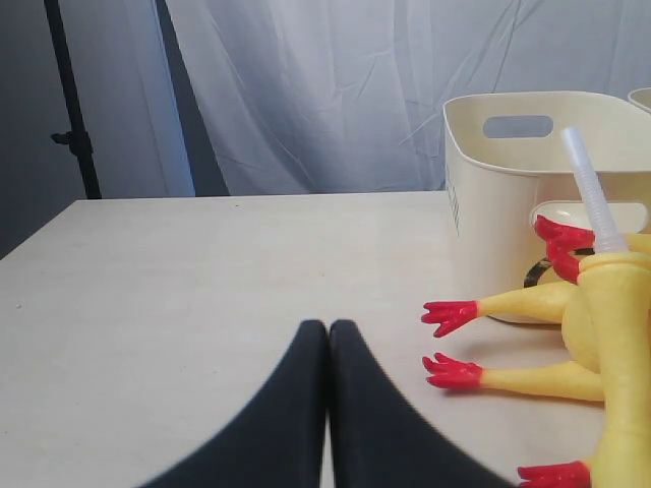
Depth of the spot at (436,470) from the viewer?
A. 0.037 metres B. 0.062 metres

B.

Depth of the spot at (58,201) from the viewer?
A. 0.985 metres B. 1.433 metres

A.

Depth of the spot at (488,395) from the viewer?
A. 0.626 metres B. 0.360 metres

B.

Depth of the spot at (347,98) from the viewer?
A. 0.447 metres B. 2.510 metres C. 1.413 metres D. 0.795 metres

D.

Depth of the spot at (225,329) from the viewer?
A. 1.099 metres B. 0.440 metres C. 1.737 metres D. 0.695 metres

B.

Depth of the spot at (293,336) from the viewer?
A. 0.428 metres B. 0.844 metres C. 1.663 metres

A.

